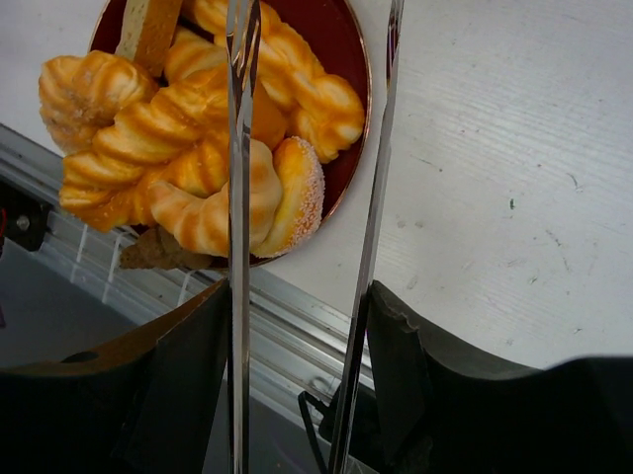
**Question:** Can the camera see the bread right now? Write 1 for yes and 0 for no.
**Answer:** 1

